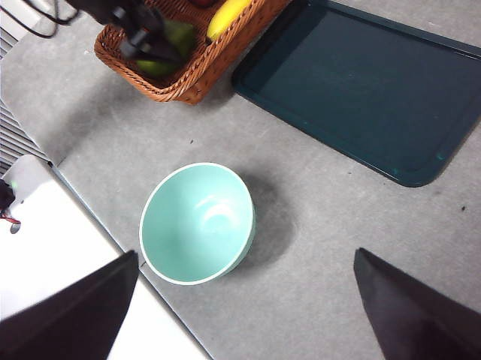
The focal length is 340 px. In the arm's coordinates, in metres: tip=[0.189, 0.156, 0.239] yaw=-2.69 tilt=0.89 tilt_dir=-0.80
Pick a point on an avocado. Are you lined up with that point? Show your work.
Avocado: at (174, 35)
Going straight down, the gripper lands at: (333, 313)
Offset right in the image ≈ -0.161 m
Offset up in the image ≈ 0.342 m
Image right, in the arm's axes = (cos(yaw), sin(yaw)) = (cos(-2.69), sin(-2.69)) = (-0.900, -0.436)
Image up, in the arm's axes = (-sin(yaw), cos(yaw)) = (0.436, -0.900)
Move = offset right · image right + offset up · image up = -0.161 · (-0.900, -0.436) + 0.342 · (0.436, -0.900) = (0.294, -0.238) m
Target = tip + move = (0.189, 0.156) + (0.294, -0.238) = (0.483, -0.082) m
Length of the move = √(0.294² + (-0.238)²) = 0.378 m
Lined up (within 0.02 m)? 0.378 ≥ 0.02, so no
